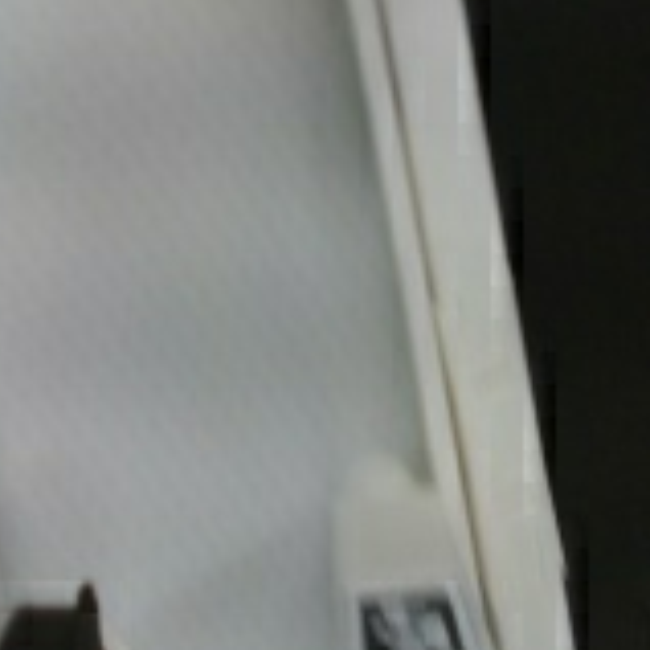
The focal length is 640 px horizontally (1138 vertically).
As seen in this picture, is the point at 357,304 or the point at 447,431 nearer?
the point at 447,431

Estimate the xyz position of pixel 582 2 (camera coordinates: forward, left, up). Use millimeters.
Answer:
(202, -81, 57)

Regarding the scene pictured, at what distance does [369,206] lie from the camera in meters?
0.205

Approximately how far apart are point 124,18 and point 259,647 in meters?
0.122

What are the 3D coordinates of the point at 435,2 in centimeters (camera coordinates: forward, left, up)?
(17.6, -3.0, 5.0)

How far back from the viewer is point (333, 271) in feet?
0.678

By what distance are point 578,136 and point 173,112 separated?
0.421 ft

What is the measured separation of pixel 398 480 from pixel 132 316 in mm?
91

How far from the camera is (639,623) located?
21.6 cm

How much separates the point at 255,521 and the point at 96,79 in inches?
3.68

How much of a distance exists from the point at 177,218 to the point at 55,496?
0.213 feet

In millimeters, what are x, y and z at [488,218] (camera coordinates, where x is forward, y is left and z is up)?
(181, -46, 17)

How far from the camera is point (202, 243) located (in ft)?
0.675

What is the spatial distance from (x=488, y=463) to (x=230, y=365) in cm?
8.2

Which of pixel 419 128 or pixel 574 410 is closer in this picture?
pixel 419 128

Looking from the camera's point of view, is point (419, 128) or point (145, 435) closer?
point (419, 128)

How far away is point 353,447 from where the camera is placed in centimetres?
21.1

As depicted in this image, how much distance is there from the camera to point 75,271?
0.206 meters

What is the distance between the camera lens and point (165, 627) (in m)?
0.215

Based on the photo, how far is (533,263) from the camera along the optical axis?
0.207m

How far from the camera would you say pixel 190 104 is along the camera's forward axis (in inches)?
7.97
